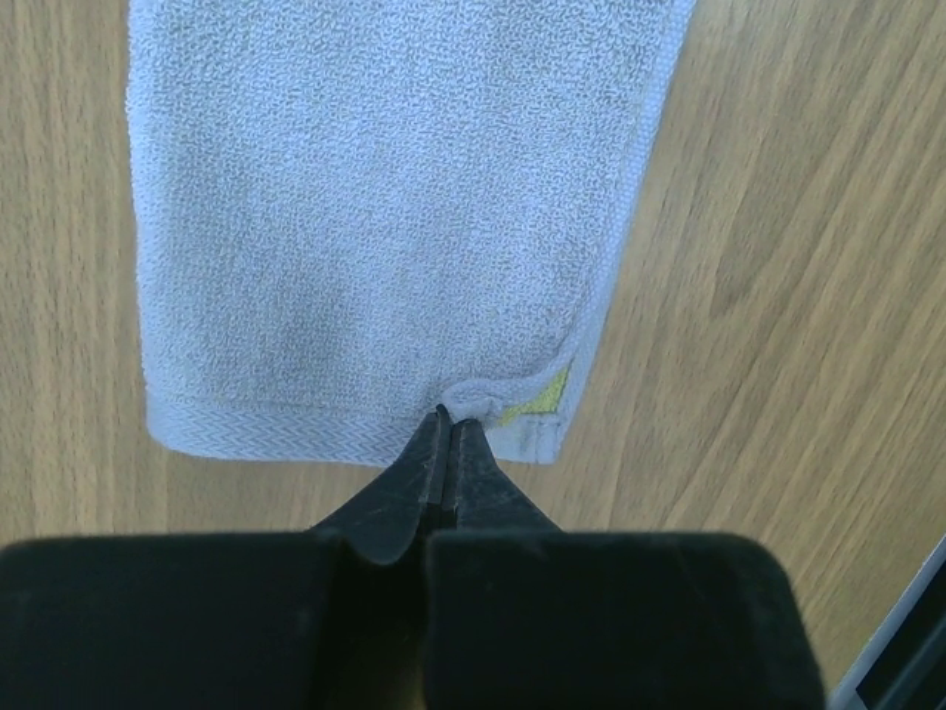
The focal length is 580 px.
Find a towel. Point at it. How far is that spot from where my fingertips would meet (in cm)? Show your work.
Where the fingertips would meet: at (454, 426), depth ≈ 14.9 cm
Towel: at (386, 188), depth ≈ 14.3 cm
Ahead = object depth - fingertip depth = 14.3 - 14.9 = -0.6 cm
Right of the fingertips ≈ -1.7 cm
Down from the fingertips ≈ -6.0 cm
Total distance = sqrt(ahead^2 + right^2 + down^2) = sqrt((-0.6)^2 + (-1.7)^2 + (-6.0)^2) = 6.3 cm
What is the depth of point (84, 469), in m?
0.181
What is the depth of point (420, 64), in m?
0.133
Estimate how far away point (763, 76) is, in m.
0.141
